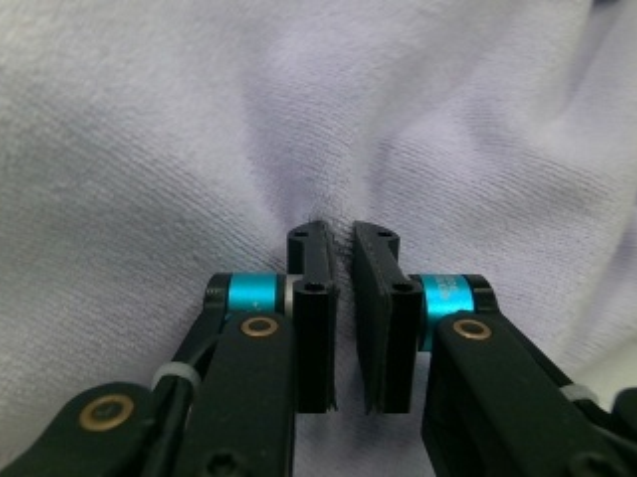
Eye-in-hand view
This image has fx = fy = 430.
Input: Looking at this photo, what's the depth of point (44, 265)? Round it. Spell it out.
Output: three inches
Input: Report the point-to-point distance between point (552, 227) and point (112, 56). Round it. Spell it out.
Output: four inches
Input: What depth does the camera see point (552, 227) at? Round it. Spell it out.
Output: four inches
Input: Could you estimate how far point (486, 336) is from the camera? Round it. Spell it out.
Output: three inches
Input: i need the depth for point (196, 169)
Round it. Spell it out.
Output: four inches
